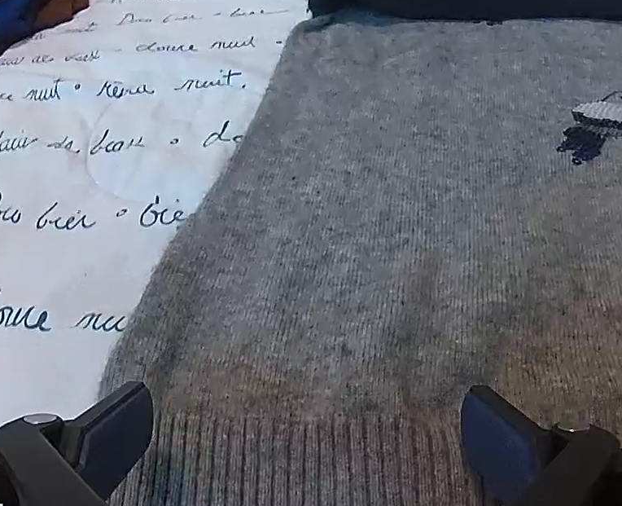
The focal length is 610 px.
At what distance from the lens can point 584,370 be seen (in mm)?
165

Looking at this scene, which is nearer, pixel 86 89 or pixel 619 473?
pixel 619 473

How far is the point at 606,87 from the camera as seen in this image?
11.63 inches

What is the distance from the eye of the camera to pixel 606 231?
0.685ft

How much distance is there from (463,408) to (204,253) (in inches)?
4.99

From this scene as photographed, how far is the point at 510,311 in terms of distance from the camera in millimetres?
185

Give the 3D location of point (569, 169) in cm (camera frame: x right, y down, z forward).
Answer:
(11.1, -3.6, 24.3)

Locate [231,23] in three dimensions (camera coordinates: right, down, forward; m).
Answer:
(-0.061, -0.176, 0.441)

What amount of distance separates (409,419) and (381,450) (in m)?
0.012

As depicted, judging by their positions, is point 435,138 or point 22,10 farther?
point 22,10

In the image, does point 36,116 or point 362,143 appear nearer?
point 362,143

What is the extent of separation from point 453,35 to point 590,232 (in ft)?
0.659

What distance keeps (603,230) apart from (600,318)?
0.150ft

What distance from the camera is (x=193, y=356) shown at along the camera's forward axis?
191 mm

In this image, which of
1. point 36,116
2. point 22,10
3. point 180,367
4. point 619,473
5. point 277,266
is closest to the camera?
point 619,473

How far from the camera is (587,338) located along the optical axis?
17.5 cm

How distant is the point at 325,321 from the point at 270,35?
28.0cm

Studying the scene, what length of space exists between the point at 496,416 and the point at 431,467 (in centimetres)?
4.5

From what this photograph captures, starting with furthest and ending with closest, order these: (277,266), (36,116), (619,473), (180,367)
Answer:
(36,116) → (277,266) → (180,367) → (619,473)

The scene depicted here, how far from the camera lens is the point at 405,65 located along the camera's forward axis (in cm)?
33.1

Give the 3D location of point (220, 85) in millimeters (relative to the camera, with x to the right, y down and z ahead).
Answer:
(-55, -101, 354)

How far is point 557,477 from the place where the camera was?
8.0 centimetres

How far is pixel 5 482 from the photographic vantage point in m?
0.085
